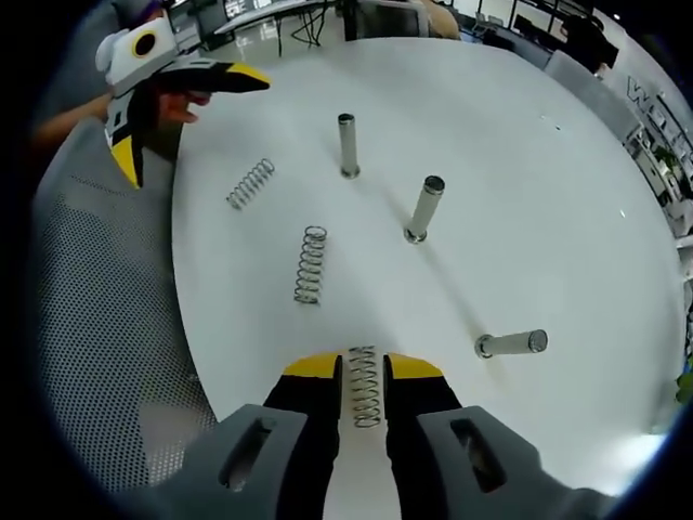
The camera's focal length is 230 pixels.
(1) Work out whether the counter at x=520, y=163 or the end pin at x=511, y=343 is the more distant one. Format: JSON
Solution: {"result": "counter"}
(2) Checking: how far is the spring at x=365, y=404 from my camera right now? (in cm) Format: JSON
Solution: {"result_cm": 11.8}
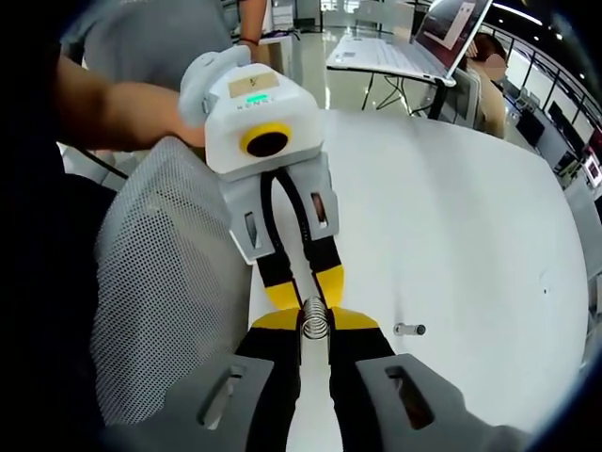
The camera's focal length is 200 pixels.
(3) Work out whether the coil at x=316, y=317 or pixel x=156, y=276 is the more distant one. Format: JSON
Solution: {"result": "pixel x=156, y=276"}
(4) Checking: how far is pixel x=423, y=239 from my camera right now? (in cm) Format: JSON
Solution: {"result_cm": 25.6}
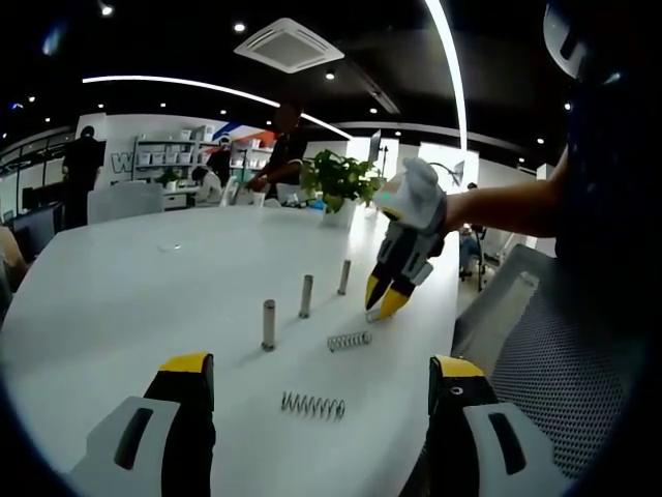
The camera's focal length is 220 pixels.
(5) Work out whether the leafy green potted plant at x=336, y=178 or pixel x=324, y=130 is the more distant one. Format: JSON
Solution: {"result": "pixel x=324, y=130"}
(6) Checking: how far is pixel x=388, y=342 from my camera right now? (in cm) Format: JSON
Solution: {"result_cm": 25.5}
